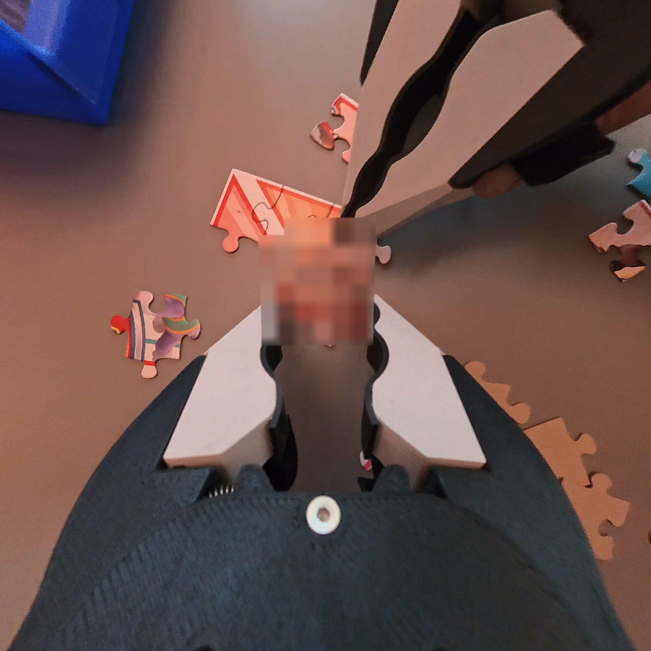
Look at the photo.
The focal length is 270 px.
**Camera-to-pixel (327, 446) range? A rough figure will do. Tell me briefly.**
The z-distance from the camera to pixel (327, 446) is 16 centimeters.

**Camera-to-pixel (623, 183) range? A rough figure will do. Tell me briefly.**
The z-distance from the camera to pixel (623, 183) is 16 centimeters.

**Camera-to-pixel (364, 157) range? A rough figure will do. Tell me briefly.**
The z-distance from the camera to pixel (364, 157) is 12 centimeters.

**Camera-to-pixel (604, 255) range? A rough figure will do. Tell me briefly.**
The z-distance from the camera to pixel (604, 255) is 16 centimeters.

**Camera-to-pixel (253, 368) range? A rough figure will do. Tell me briefly.**
The z-distance from the camera to pixel (253, 368) is 9 centimeters.

**Camera-to-pixel (114, 83) range? A rough figure will do. Tell me briefly.**
The z-distance from the camera to pixel (114, 83) is 17 centimeters.

**Tell me the distance from the camera to pixel (140, 323). A rough figure will do. Tell me briefly.**
The distance between the lens and pixel (140, 323) is 16 centimeters.

